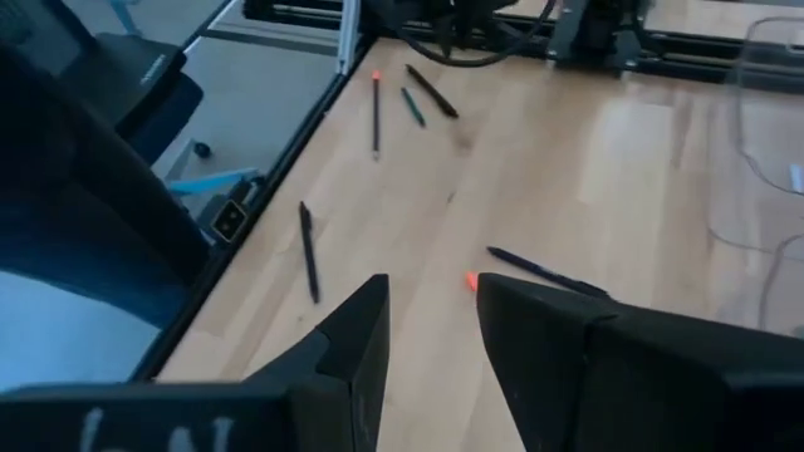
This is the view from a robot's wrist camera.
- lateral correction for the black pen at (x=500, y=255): right
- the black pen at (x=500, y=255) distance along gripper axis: 32.6 cm
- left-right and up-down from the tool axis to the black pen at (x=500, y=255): 10.3 cm right; 14.2 cm down
